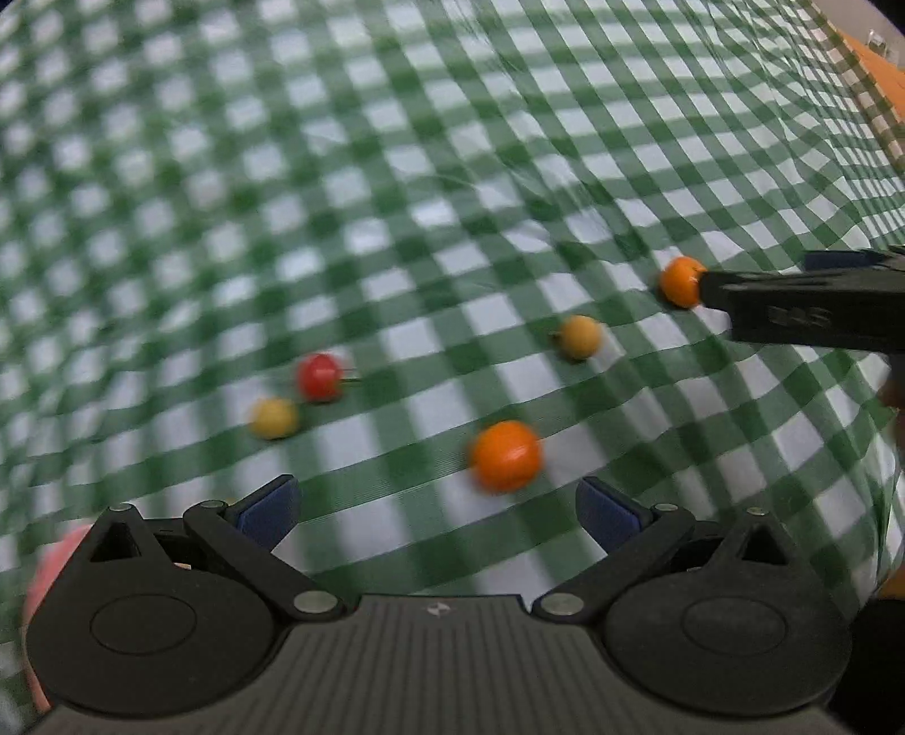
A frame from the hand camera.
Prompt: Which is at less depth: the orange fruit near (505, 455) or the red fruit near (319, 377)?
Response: orange fruit

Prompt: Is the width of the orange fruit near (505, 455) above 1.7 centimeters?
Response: Yes.

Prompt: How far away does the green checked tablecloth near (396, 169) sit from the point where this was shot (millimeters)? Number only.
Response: 342

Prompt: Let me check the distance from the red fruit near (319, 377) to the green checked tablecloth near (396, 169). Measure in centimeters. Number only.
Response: 20.8

